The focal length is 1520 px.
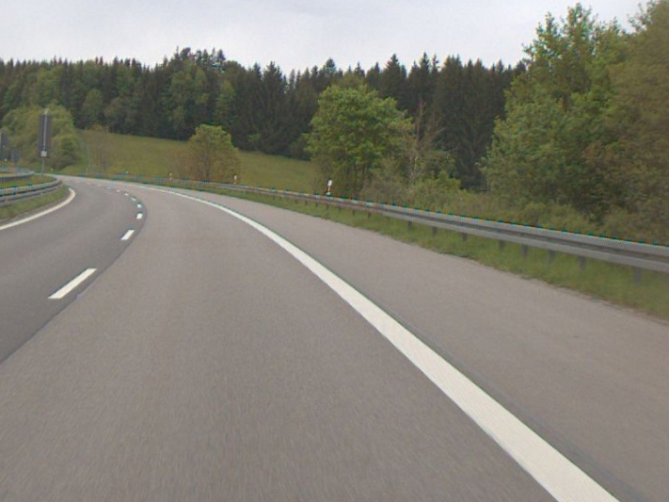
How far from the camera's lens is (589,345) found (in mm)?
14551

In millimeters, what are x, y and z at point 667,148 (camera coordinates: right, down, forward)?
(8975, -2655, 41394)

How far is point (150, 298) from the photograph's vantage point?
19.5 metres

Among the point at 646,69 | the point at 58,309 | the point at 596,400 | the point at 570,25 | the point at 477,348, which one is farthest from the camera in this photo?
the point at 570,25

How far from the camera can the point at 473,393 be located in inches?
438

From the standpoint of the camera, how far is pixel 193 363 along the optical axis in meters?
12.7

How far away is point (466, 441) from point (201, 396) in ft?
7.91

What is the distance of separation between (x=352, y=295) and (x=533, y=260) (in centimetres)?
680

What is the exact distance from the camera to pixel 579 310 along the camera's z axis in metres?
18.6

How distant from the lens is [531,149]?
49437 mm

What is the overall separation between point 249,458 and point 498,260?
19.8 m

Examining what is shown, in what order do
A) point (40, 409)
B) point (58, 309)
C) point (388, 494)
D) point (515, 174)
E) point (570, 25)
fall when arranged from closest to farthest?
point (388, 494)
point (40, 409)
point (58, 309)
point (515, 174)
point (570, 25)

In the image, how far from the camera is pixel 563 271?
23530 millimetres

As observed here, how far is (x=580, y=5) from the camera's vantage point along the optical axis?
2245 inches

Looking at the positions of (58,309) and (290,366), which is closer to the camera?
(290,366)

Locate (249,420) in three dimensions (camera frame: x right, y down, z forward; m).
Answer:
(-0.54, 1.02, 9.69)

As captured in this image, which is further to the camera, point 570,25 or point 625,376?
point 570,25

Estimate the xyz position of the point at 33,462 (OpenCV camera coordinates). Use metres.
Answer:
(-1.63, 1.09, 8.23)

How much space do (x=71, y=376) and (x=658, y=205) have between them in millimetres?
27503

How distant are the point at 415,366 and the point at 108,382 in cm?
264

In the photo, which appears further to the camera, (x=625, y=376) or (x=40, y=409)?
(x=625, y=376)

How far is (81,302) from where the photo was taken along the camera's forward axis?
1861 centimetres

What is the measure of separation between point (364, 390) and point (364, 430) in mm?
1768
